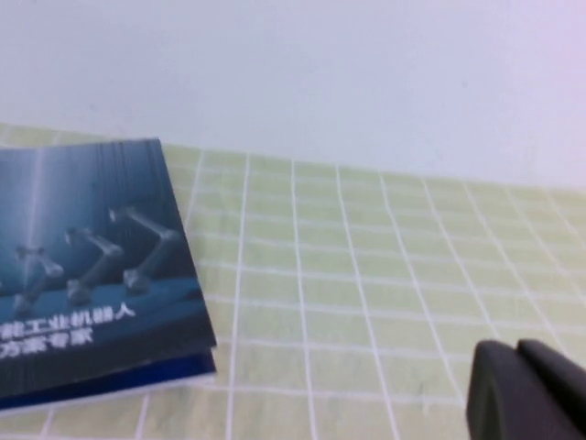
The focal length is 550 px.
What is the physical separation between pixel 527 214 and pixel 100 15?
47.4 centimetres

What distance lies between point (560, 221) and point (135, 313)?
1.508 ft

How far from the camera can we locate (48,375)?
1.045 feet

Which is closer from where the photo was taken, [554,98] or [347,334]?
[347,334]

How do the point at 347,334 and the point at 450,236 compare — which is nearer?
the point at 347,334

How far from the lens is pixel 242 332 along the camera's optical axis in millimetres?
388

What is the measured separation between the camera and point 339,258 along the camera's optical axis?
47.9cm

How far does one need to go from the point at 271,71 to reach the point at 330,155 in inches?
4.57

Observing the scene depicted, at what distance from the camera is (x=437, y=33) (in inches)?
21.26

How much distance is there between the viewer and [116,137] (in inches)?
23.68

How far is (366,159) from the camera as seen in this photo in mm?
626

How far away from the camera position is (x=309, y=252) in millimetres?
480

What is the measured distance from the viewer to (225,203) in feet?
1.723

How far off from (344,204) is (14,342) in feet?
1.068

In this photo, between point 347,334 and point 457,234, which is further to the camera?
point 457,234

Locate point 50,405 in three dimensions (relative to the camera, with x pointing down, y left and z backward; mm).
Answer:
(96, 134, -312)

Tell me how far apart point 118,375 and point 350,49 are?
378mm

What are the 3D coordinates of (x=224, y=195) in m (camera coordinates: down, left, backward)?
(-0.036, 0.064, -0.536)

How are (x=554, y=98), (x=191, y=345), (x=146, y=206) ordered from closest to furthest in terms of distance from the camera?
(x=191, y=345) < (x=146, y=206) < (x=554, y=98)

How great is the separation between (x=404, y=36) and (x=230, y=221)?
0.810 ft

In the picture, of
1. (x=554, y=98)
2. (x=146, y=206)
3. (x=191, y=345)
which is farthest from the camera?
(x=554, y=98)

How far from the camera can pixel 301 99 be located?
1.901ft

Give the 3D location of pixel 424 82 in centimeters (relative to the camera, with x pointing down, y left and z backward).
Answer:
(-15.4, -13.6, -57.1)
